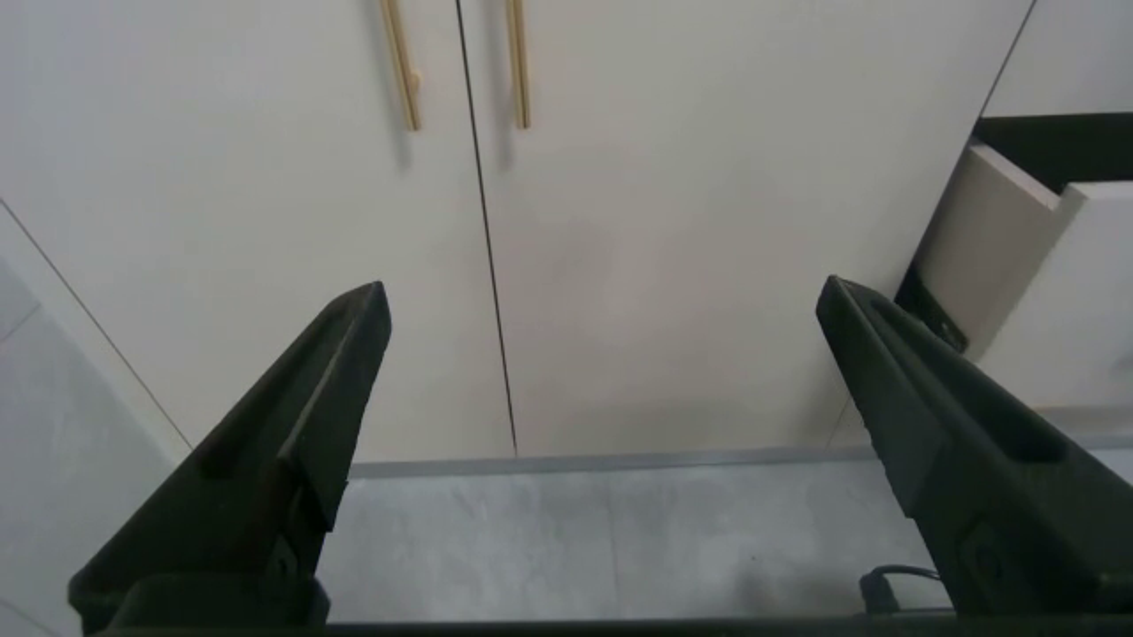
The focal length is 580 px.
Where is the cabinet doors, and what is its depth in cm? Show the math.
Position in the image: (710, 211)
Opposite edges: (494, 228), (924, 228)
Size in pixels = 924 − 494 = 430 px
True size ≈ 37.1 cm
Depth = focal length × true size ÷ size in pixels = 580 × 37.1 ÷ 430 = 50.0 cm
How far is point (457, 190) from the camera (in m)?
0.453
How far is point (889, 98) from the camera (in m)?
0.415
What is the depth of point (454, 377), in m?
0.594
